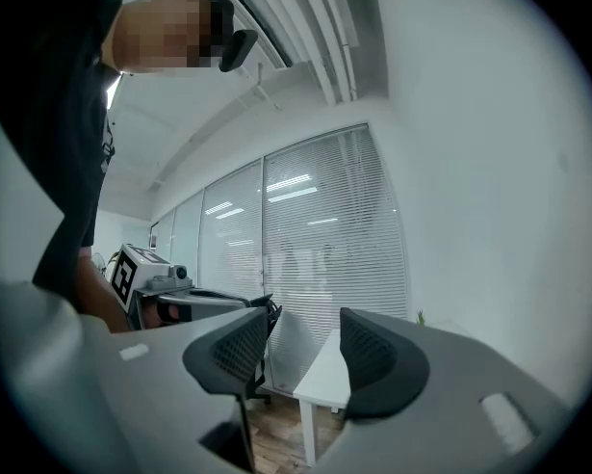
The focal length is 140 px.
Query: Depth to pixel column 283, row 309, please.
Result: around 1.162 m
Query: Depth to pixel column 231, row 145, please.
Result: around 1.851 m
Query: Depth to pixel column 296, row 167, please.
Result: around 1.321 m
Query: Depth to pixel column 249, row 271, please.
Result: around 1.348 m
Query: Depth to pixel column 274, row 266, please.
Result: around 1.252 m
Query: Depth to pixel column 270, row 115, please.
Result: around 1.629 m
